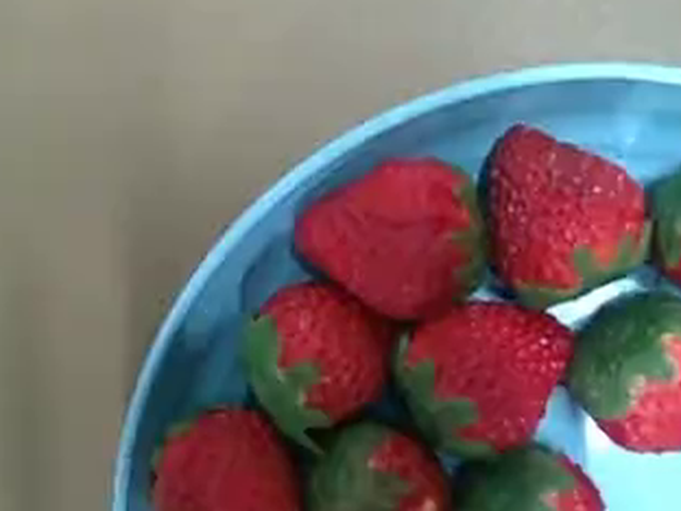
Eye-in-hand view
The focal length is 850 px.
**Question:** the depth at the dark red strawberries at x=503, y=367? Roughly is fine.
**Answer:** The camera is 6 inches from the dark red strawberries at x=503, y=367.

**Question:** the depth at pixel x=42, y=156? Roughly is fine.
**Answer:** The camera is 8 inches from pixel x=42, y=156.

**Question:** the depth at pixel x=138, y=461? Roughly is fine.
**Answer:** The camera is 7 inches from pixel x=138, y=461.

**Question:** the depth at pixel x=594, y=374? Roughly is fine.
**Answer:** The camera is 6 inches from pixel x=594, y=374.

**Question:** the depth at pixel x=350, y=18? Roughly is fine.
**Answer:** The camera is 7 inches from pixel x=350, y=18.

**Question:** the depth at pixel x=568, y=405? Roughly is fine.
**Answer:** The camera is 7 inches from pixel x=568, y=405.

